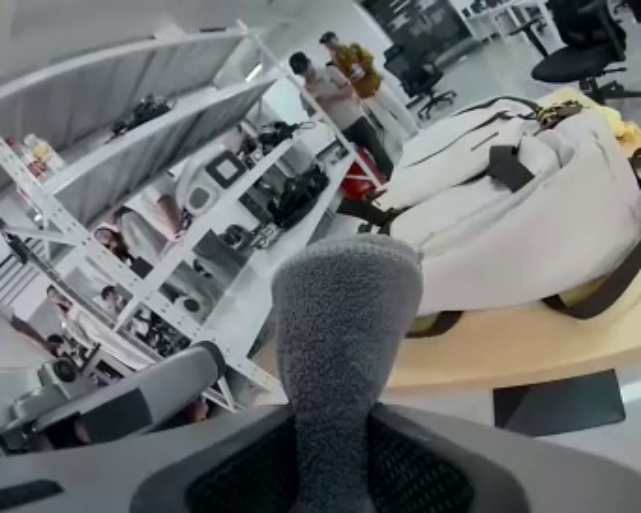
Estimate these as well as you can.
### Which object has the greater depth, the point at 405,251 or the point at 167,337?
the point at 167,337

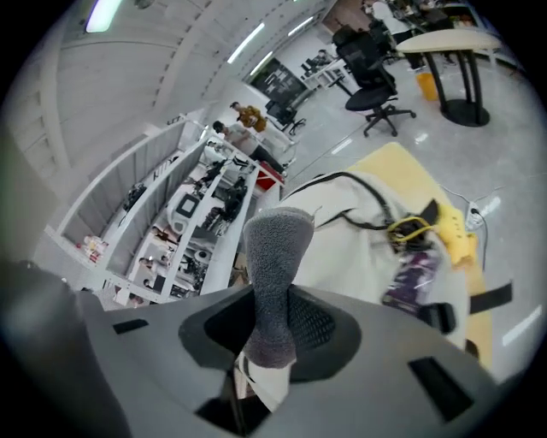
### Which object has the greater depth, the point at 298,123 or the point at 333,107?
the point at 298,123

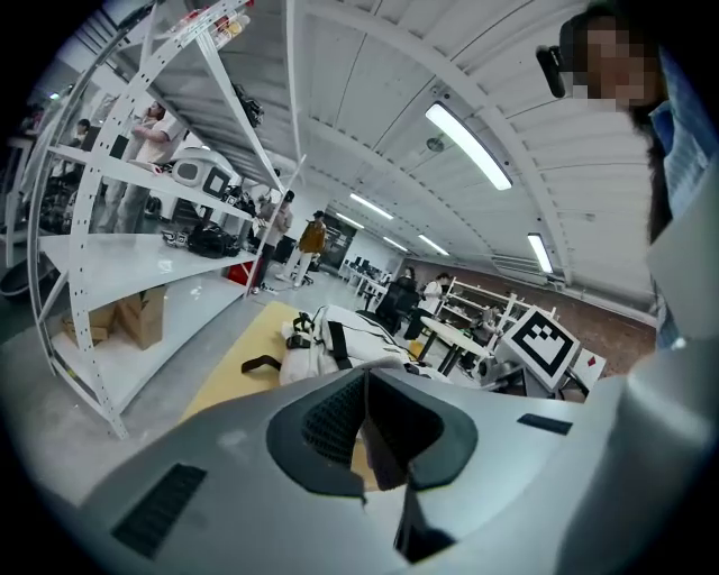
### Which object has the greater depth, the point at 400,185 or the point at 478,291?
the point at 478,291

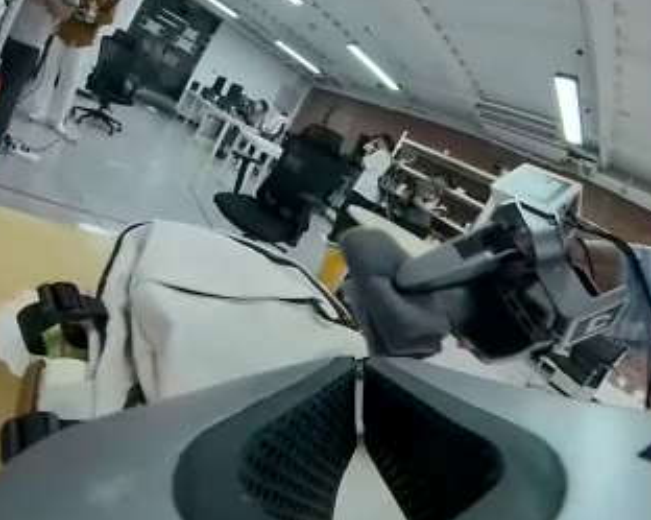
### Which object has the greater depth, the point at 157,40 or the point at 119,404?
the point at 157,40

